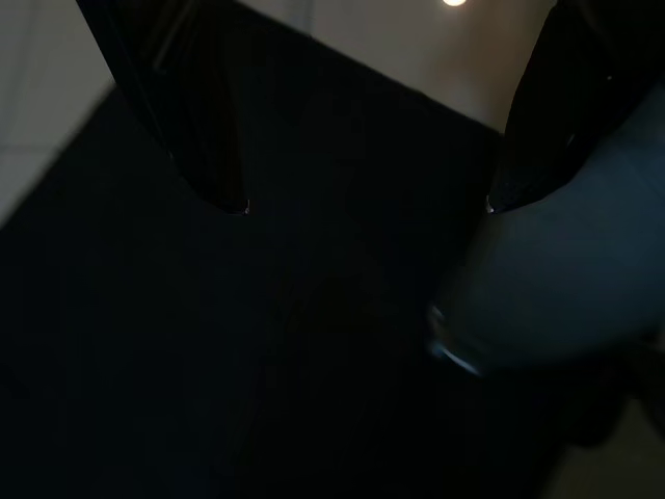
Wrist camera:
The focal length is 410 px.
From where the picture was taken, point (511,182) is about 10.5 cm away.
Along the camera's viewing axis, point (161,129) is 7.7 cm out.
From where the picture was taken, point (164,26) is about 6.7 cm away.
